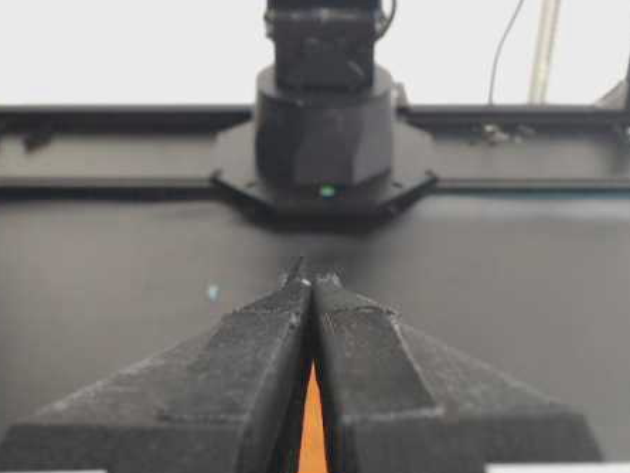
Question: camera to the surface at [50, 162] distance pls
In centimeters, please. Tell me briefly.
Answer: Maybe 89.7 centimeters.

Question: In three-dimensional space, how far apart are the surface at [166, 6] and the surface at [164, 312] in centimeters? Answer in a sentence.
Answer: I get 67.7 centimeters.

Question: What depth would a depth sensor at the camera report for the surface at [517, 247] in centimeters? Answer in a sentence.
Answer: I'd estimate 74.2 centimeters.

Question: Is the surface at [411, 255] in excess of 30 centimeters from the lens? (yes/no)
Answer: yes

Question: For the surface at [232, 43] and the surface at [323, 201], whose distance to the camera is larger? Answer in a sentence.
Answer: The surface at [232, 43], it's more distant.

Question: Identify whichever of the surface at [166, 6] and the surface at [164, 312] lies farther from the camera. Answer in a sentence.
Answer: I'd go with the surface at [166, 6].

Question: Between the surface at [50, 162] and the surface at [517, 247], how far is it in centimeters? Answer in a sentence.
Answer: It's about 46.3 centimeters.

